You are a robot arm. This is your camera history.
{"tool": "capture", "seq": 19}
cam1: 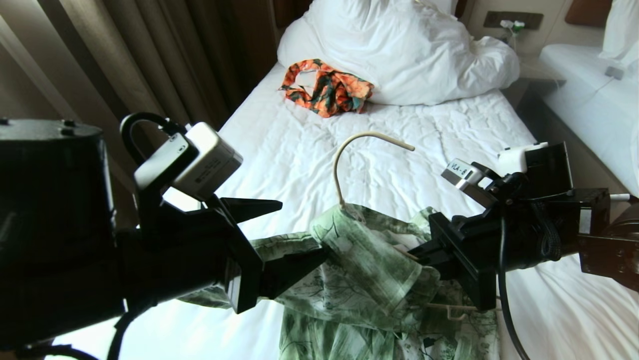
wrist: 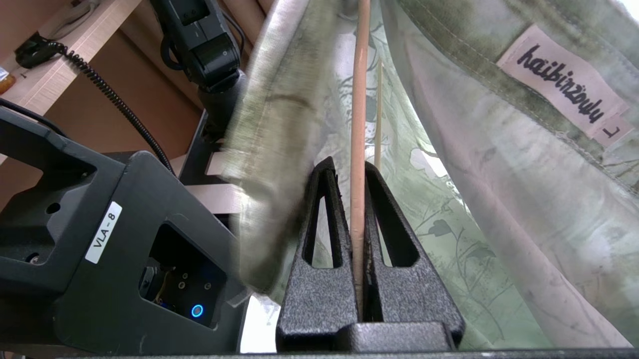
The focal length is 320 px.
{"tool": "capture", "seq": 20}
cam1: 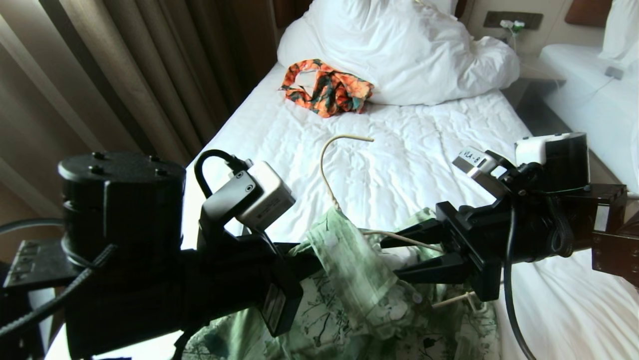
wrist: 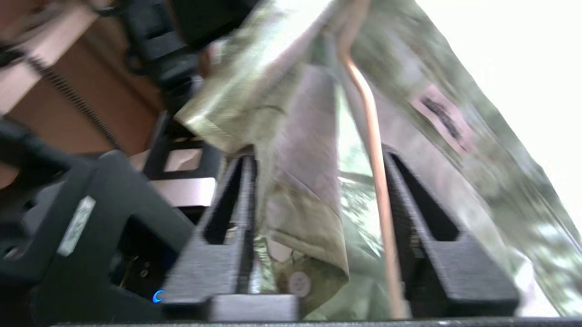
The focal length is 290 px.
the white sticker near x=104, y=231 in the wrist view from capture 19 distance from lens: 212mm
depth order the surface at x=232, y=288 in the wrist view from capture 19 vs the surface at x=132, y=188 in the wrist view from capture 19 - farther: the surface at x=232, y=288 in the wrist view from capture 19
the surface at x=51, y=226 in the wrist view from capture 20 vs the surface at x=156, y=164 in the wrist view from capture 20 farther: the surface at x=156, y=164 in the wrist view from capture 20
